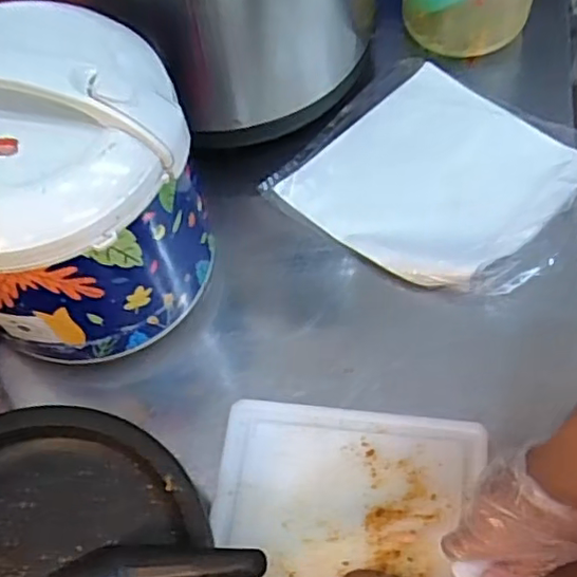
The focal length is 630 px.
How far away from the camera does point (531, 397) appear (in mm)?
584

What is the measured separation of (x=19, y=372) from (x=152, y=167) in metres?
0.300

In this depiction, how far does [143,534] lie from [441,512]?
26.1 cm

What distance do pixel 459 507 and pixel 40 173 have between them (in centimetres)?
43.0

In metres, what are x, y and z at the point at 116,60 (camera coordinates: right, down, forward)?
(-0.128, -0.164, 0.523)

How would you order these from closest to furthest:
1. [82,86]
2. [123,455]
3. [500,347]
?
1. [82,86]
2. [123,455]
3. [500,347]

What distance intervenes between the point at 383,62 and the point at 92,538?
0.624 m

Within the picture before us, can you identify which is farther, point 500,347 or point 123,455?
point 500,347

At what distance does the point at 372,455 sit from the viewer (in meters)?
0.560

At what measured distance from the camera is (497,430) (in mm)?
569

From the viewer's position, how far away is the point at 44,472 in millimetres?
545

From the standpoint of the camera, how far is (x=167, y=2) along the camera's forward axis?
0.652m

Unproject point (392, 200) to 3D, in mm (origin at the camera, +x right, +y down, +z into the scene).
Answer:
(116, -89, 717)

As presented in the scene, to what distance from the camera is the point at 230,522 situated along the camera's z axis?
542 millimetres

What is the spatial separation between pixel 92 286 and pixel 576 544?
1.359ft

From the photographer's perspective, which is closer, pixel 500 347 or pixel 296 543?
pixel 296 543

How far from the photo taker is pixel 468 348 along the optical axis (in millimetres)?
627

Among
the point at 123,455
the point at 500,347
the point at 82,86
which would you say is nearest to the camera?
the point at 82,86

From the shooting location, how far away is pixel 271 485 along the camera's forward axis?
55.5 cm

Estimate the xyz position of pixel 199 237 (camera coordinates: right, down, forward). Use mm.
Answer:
(-84, -43, 630)

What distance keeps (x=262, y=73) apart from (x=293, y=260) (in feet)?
0.724

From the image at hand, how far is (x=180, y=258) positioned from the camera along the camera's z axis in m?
0.600

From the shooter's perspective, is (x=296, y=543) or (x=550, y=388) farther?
(x=550, y=388)
